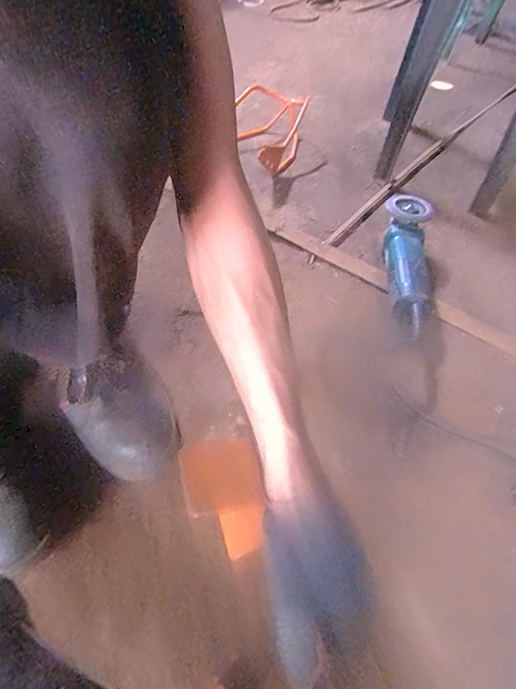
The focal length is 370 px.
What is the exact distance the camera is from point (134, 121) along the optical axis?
0.769ft

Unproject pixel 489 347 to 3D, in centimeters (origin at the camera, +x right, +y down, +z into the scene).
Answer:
(37.6, 0.5, 60.3)

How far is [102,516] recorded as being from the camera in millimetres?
397

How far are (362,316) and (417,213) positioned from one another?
23.4 centimetres

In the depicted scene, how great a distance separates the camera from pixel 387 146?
87.7cm

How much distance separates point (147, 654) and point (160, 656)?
0.012m

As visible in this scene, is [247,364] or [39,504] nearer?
[247,364]

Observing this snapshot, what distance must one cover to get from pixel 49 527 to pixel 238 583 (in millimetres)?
197

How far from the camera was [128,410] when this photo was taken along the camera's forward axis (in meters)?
0.418

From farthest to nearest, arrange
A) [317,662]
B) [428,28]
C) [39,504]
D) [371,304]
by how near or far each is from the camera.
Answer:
[428,28]
[371,304]
[39,504]
[317,662]

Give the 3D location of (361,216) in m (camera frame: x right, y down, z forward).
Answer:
(0.221, -0.273, 0.792)

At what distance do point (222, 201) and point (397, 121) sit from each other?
76.7 cm

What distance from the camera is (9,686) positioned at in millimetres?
184

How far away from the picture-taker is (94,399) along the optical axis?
41.8cm

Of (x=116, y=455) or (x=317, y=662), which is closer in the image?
(x=317, y=662)

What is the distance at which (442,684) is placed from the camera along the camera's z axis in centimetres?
33.0

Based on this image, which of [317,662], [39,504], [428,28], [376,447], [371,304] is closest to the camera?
[317,662]

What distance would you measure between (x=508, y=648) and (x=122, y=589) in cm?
36.8

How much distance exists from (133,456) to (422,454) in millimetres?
357

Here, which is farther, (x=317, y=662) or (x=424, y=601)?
(x=424, y=601)

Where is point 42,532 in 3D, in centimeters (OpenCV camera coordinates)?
(-21.3, 18.5, 36.7)

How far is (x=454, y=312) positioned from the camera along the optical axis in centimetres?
64.0

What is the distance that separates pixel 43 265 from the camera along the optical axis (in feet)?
0.939
